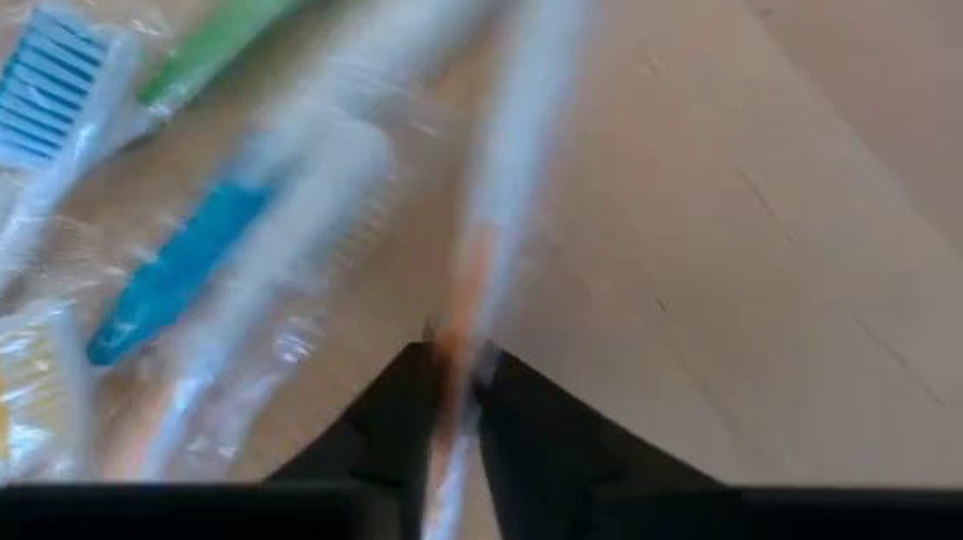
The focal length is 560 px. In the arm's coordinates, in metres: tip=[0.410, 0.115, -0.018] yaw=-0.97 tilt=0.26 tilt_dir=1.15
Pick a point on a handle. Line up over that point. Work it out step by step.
Handle: pixel (459, 319)
Spot straight below the gripper: (460, 369)
Offset right in the image ≈ 0.000 m
Offset up in the image ≈ 0.012 m
Image right, in the arm's axes = (cos(yaw), sin(yaw)) = (cos(-0.97), sin(-0.97)) = (0.565, -0.825)
Image up, in the arm's axes = (-sin(yaw), cos(yaw)) = (0.825, 0.565)
Move = offset right * image right + offset up * image up = 0.000 * (0.565, -0.825) + 0.012 * (0.825, 0.565) = (0.010, 0.007) m
Goal = tip + move = (0.410, 0.115) + (0.010, 0.007) = (0.420, 0.122) m
Length of the move = sqrt(0.010^2 + 0.007^2) = 0.012 m
Lined up already (within 0.02 m)? 0.012 < 0.02, so yes
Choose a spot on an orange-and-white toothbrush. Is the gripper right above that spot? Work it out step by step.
Orange-and-white toothbrush: pixel (499, 191)
Spot straight below the gripper: (460, 369)
Offset right in the image ≈ 0.007 m
Offset up in the image ≈ 0.034 m
Image right, in the arm's axes = (cos(yaw), sin(yaw)) = (cos(-0.97), sin(-0.97)) = (0.565, -0.825)
Image up, in the arm's axes = (-sin(yaw), cos(yaw)) = (0.825, 0.565)
Move = offset right * image right + offset up * image up = 0.007 * (0.565, -0.825) + 0.034 * (0.825, 0.565) = (0.032, 0.013) m
Goal = tip + move = (0.410, 0.115) + (0.032, 0.013) = (0.442, 0.128) m
Length of the move = sqrt(0.032^2 + 0.013^2) = 0.035 m
Lined up (within 0.02 m)? 0.035 >= 0.02, so no
